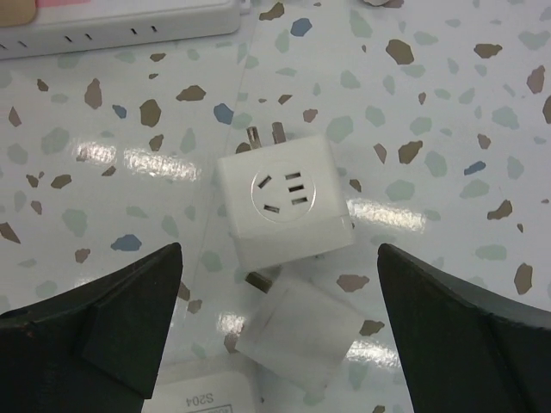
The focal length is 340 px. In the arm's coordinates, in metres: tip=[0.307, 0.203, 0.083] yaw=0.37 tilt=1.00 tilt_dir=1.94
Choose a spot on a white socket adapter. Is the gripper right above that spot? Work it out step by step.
White socket adapter: at (286, 206)
Spot straight below the gripper: (279, 252)
Gap right in the image ≈ 0.003 m
Gap up in the image ≈ 0.022 m
Image right, in the arm's axes = (cos(yaw), sin(yaw)) = (cos(0.37), sin(0.37)) = (0.932, 0.362)
Image up, in the arm's axes = (-sin(yaw), cos(yaw)) = (-0.362, 0.932)
Move = gap right × image right + gap up × image up = 0.003 × (0.932, 0.362) + 0.022 × (-0.362, 0.932) = (-0.005, 0.022) m
Target = tip + move = (0.307, 0.203) + (-0.005, 0.022) = (0.302, 0.225) m
Distance to move = √((-0.005)² + 0.022²) = 0.023 m
Lined up (within 0.02 m)? 0.023 ≥ 0.02, so no
